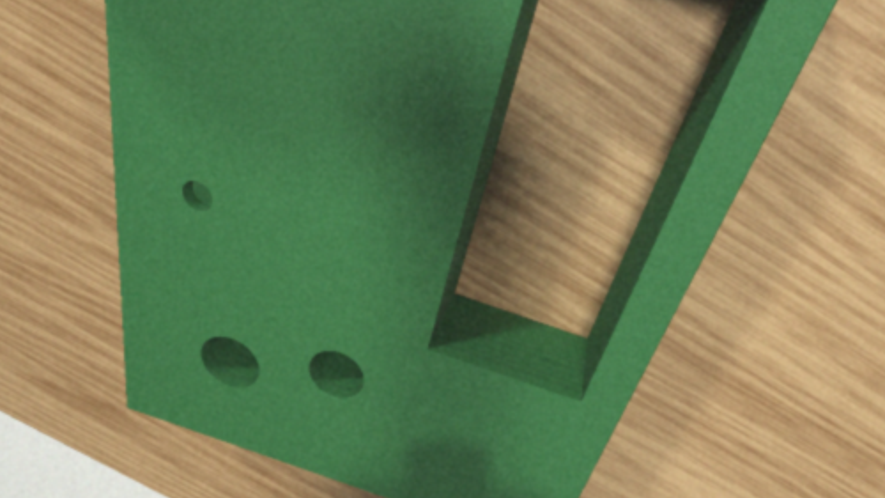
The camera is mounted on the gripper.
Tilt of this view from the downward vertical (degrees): 29°
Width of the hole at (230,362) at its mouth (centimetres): 2 cm
